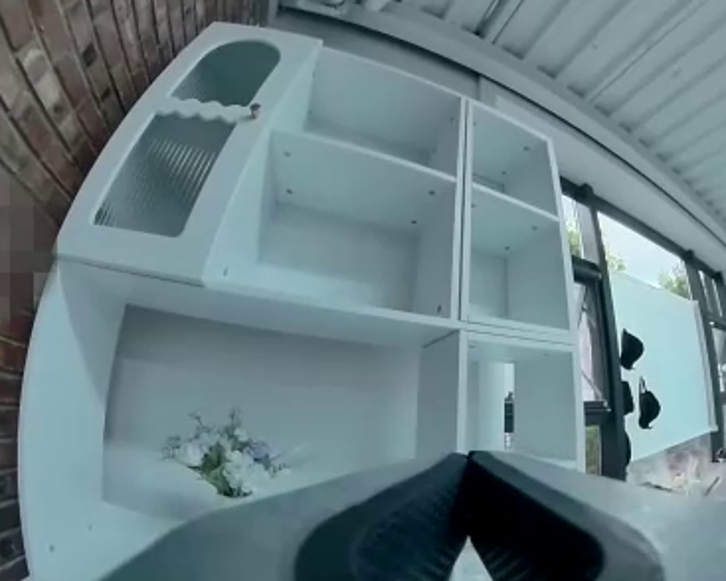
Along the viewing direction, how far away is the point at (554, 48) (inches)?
45.3 inches
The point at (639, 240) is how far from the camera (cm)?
172.3 centimetres
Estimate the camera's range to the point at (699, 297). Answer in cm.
168.5 centimetres
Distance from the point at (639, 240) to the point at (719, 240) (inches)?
51.8 inches
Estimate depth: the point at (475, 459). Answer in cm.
9.0 centimetres
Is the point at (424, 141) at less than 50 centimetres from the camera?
No
